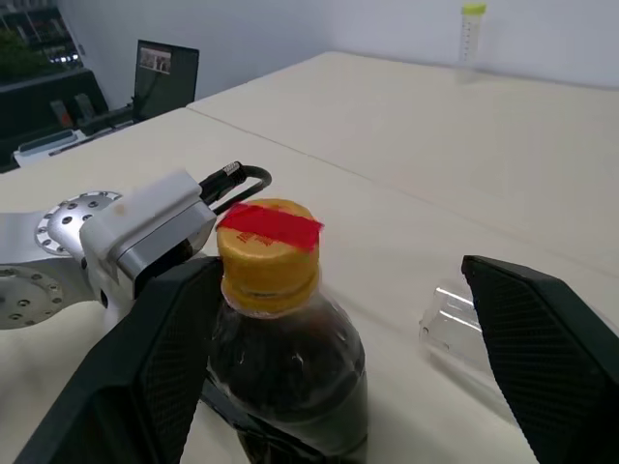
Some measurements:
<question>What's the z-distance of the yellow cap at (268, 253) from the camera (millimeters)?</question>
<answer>Around 91 mm.</answer>
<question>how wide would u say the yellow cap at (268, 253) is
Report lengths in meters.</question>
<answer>0.025 m, roughly.</answer>
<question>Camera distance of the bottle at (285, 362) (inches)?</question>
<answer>The bottle at (285, 362) sits about 4.4 in away.</answer>
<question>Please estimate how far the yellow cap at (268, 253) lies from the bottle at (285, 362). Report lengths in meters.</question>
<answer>It's about 0.039 m.</answer>
